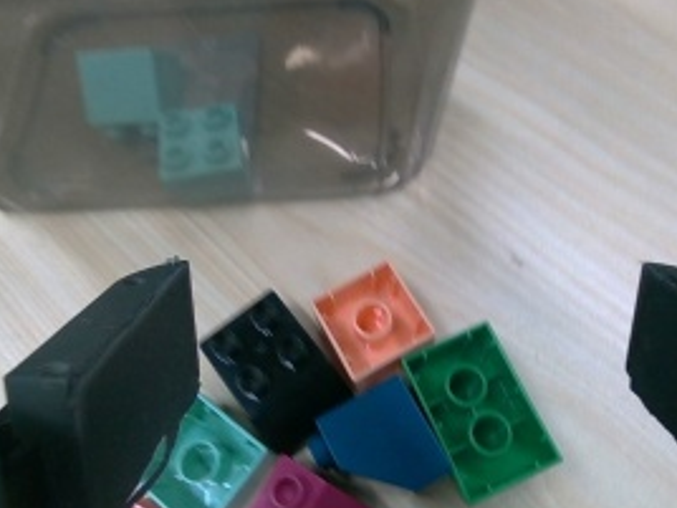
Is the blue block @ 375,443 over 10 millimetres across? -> Yes
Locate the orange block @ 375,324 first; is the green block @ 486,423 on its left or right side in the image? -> Right
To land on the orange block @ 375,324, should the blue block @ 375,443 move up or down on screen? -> Up
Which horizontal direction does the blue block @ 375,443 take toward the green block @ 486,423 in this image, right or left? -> Right
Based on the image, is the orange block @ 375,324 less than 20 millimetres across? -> No
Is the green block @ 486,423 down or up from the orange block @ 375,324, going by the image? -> Down
